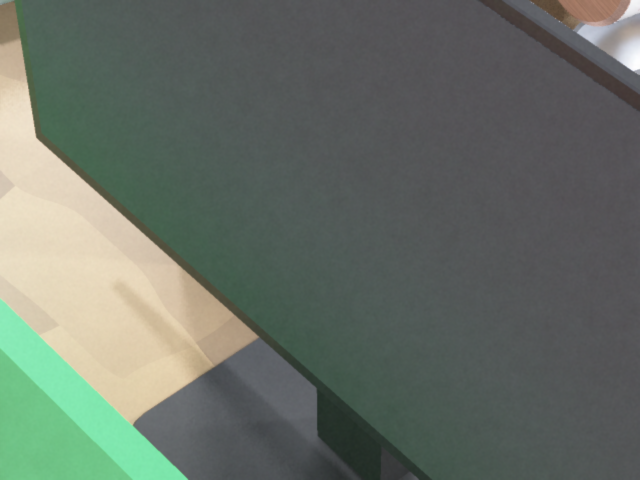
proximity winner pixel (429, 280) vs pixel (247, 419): pixel (429, 280)
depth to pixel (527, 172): 81.9 centimeters
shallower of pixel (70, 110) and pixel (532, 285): pixel (532, 285)
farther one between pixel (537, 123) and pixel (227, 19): pixel (227, 19)
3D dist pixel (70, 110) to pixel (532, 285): 40.2 centimeters
